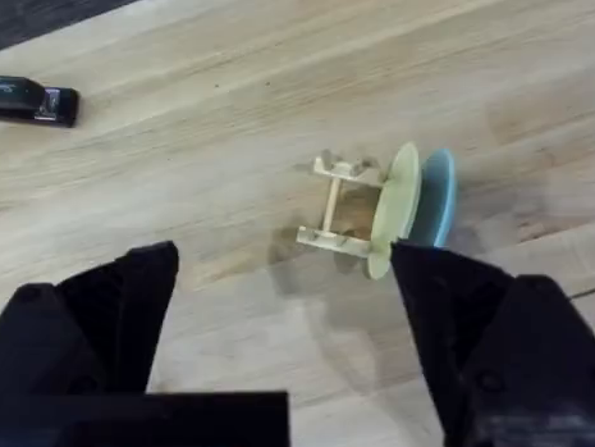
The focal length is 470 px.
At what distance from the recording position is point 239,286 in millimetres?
457

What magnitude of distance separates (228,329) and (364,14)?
341 mm

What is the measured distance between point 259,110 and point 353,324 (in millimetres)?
230

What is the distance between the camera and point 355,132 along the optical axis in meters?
0.460

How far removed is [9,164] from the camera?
496mm

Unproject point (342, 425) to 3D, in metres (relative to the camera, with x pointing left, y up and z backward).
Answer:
(-0.041, -0.186, -0.435)

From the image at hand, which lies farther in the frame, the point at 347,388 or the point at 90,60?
the point at 90,60

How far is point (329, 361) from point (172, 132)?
0.278 meters

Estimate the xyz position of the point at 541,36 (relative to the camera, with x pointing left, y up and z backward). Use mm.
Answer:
(-232, 178, -451)

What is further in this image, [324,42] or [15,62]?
[15,62]

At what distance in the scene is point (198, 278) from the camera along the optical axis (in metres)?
0.462

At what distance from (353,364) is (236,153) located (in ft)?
0.769

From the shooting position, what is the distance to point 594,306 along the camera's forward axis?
423 mm

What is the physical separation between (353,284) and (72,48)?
0.395m

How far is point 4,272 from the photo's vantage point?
484mm

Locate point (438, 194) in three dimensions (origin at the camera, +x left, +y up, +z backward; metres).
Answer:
(-0.101, 0.021, -0.342)

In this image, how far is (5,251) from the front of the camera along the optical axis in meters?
0.487

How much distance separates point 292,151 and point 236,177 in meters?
0.062

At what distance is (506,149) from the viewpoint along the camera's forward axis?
0.444 m

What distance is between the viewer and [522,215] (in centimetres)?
43.7

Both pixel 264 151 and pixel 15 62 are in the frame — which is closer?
pixel 264 151
